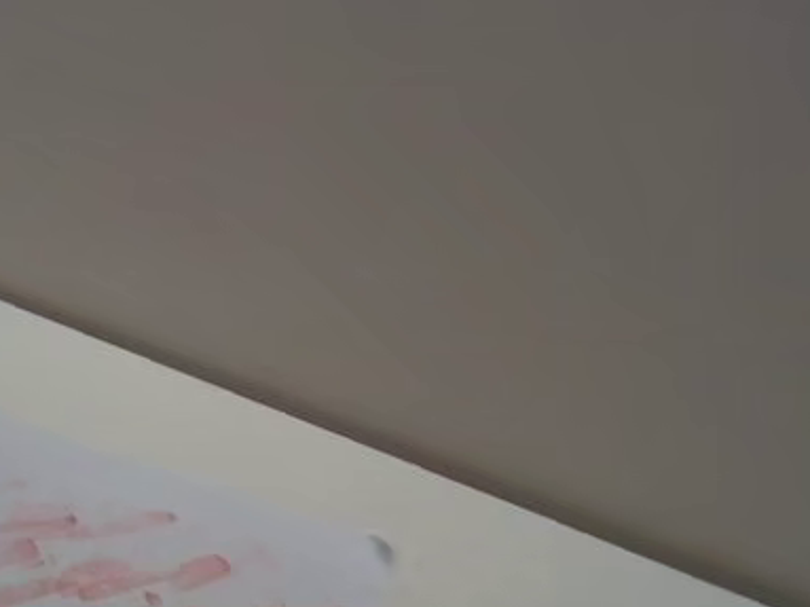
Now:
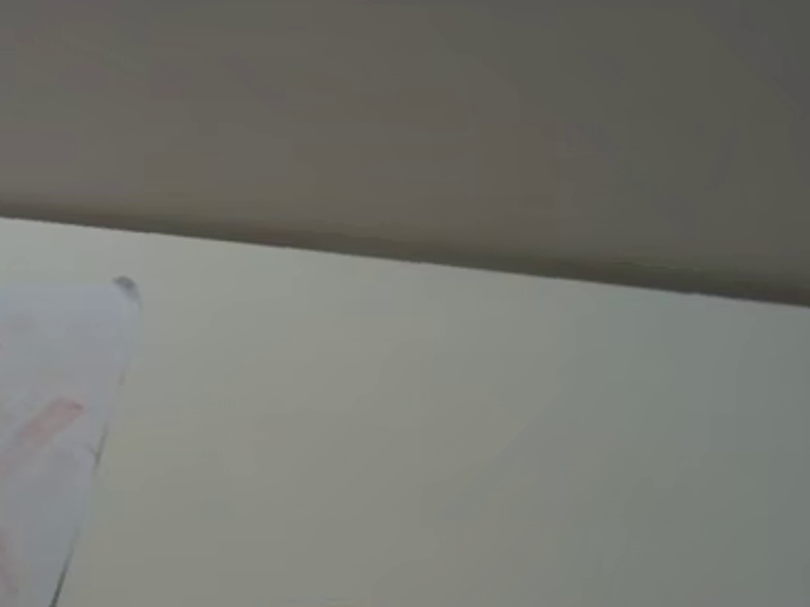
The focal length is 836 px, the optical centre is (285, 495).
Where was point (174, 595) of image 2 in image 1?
out of view
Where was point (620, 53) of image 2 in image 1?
out of view
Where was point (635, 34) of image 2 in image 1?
out of view
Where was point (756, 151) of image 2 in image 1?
out of view
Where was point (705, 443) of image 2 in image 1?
out of view
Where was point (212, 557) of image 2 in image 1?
out of view
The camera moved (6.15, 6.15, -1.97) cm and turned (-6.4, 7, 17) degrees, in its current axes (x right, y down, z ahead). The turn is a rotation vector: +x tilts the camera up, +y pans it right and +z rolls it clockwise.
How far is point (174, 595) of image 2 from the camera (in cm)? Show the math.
Match in image 1: out of view, so can't triangulate
Estimated depth ≈ 25.5 cm
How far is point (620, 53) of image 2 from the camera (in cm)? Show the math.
Match in image 1: out of view, so can't triangulate
Estimated depth ≈ 25.5 cm
